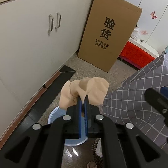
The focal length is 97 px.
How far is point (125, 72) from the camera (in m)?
1.273
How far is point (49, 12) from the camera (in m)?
0.395
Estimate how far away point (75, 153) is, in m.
0.542
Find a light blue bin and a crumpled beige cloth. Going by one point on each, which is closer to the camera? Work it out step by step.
Light blue bin: at (55, 114), depth: about 52.7 cm
Crumpled beige cloth: at (85, 90), depth: about 12.4 cm
Compare the depths: 12.4 < 52.7
Closer: crumpled beige cloth
